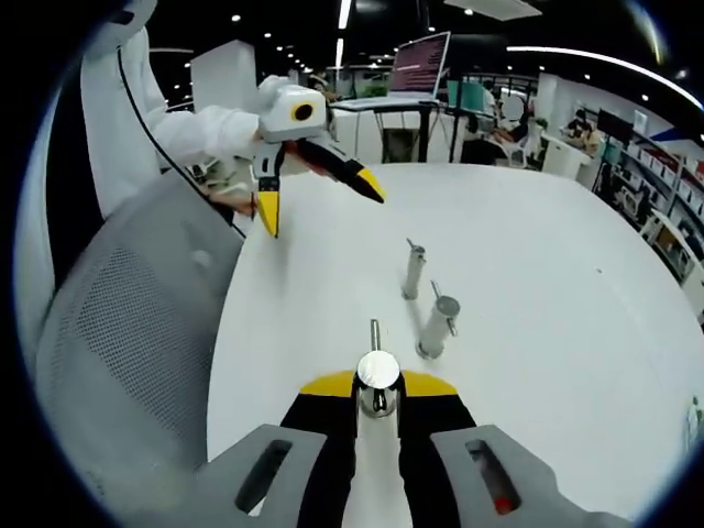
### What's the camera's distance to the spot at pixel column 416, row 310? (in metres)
around 0.23 metres

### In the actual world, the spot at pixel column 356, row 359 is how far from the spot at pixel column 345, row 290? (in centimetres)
around 8 centimetres

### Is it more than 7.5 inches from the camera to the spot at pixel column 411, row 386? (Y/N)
N

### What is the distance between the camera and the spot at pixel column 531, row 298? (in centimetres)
around 24 centimetres

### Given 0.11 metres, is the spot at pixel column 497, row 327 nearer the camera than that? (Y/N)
N

